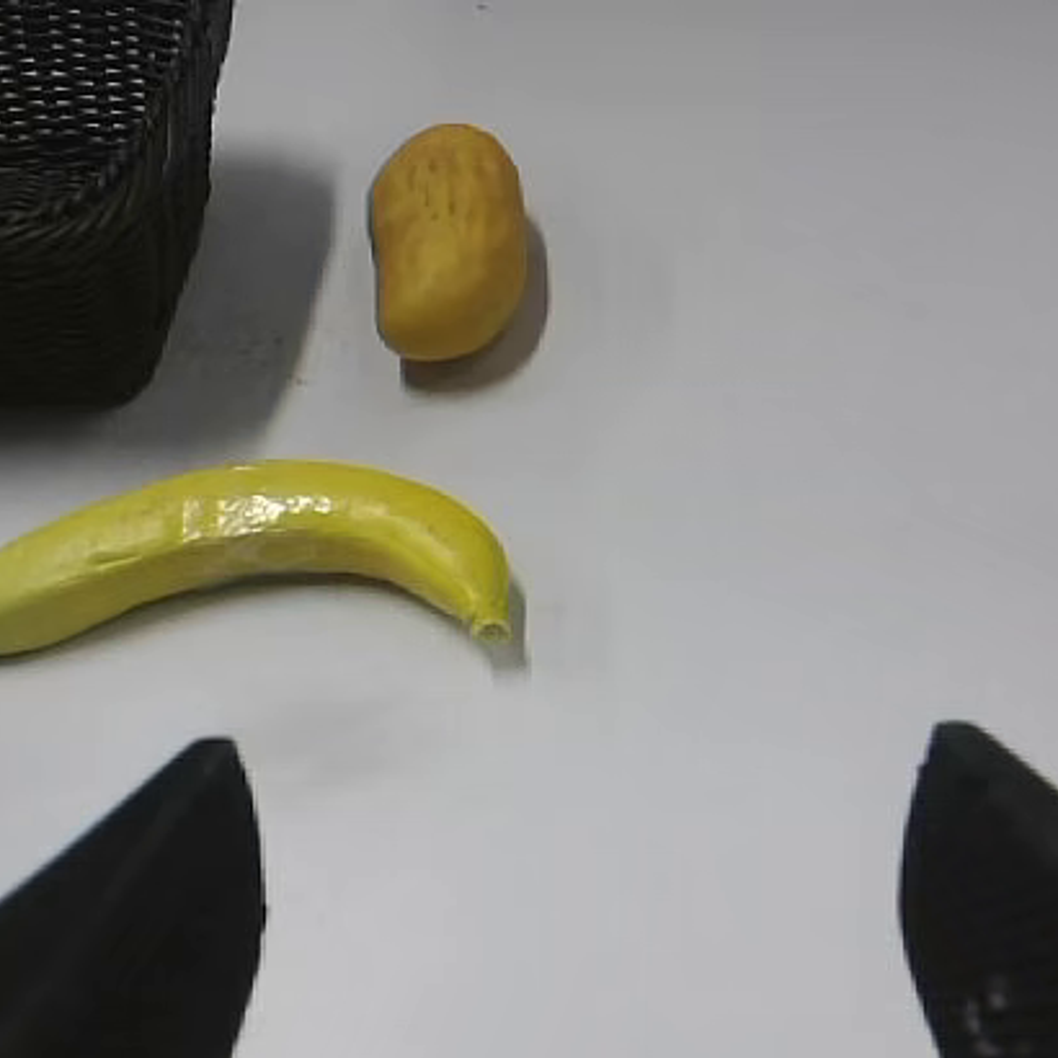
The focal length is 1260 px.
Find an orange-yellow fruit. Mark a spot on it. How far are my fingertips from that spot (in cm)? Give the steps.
Where the fingertips would meet: at (589, 838), depth ≈ 12.1 cm
Orange-yellow fruit: at (450, 241), depth ≈ 47.8 cm
Ahead = object depth − fingertip depth = 47.8 − 12.1 = 35.7 cm
Right of the fingertips ≈ -5.6 cm
Down from the fingertips ≈ -15.0 cm
Distance = √(ahead² + right² + down²) = √(35.7² + (-5.6)² + (-15.0)²) = 39.1 cm
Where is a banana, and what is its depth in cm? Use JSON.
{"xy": [223, 548], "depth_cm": 41.3}
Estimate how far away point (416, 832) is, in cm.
38.1
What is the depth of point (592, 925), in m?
0.359
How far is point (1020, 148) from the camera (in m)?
0.585
